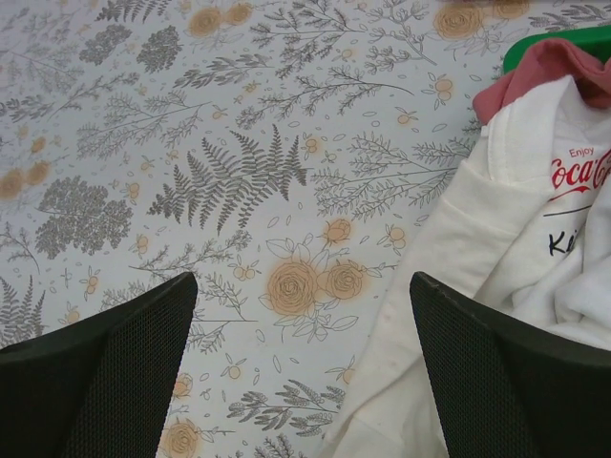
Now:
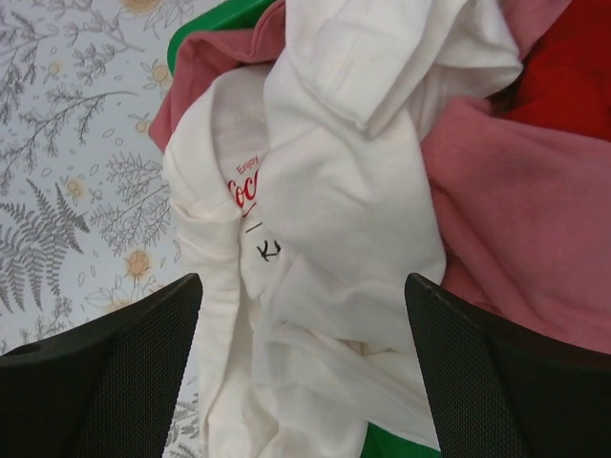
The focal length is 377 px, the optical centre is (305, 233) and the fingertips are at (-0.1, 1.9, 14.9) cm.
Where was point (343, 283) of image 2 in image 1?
out of view
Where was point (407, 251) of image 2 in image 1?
out of view
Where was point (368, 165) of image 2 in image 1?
out of view
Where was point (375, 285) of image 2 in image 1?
out of view
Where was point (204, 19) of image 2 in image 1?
[564, 34]
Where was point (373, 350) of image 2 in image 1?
out of view
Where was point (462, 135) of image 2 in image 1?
out of view
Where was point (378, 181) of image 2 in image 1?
out of view
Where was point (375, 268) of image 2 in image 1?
out of view
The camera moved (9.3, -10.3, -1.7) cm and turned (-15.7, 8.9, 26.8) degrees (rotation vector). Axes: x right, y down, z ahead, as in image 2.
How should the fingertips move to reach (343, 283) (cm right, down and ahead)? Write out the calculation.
Same point in image 1: out of view, so can't triangulate
Depth ≈ 17.0 cm
Right of the camera = (x − centre x) × depth / focal length = (343 − 305) × 17.0 / 377 = 1.7 cm
Down from the camera = (y − centre y) × depth / focal length = (283 − 233) × 17.0 / 377 = 2.3 cm
Offset = (right, down, depth) − fingertips = (1.7, 2.3, 17.0) − (-0.1, 1.9, 14.9) = (1.8, 0.4, 2.1) cm
If I closed now, would that point be between the fingertips? no
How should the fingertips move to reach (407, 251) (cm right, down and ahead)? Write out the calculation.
Same point in image 1: out of view, so can't triangulate
Depth ≈ 15.3 cm
Right of the camera = (x − centre x) × depth / focal length = (407 − 305) × 15.3 / 377 = 4.1 cm
Down from the camera = (y − centre y) × depth / focal length = (251 − 233) × 15.3 / 377 = 0.7 cm
Offset = (right, down, depth) − fingertips = (4.1, 0.7, 15.3) − (-0.1, 1.9, 14.9) = (4.2, -1.2, 0.4) cm
If I closed now, would that point be between the fingertips? maybe
